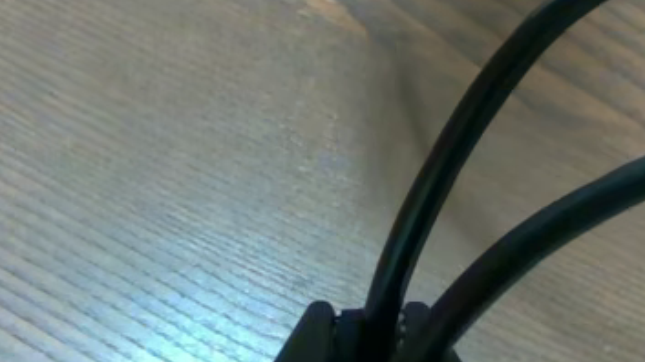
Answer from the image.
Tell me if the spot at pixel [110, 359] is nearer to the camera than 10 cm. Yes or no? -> no
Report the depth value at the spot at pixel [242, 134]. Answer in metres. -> 0.260 m
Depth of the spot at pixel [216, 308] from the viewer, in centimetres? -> 25.7 cm
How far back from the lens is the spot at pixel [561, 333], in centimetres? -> 25.4 cm
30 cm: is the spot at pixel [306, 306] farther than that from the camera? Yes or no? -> no
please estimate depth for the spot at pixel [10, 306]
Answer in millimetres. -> 259 mm
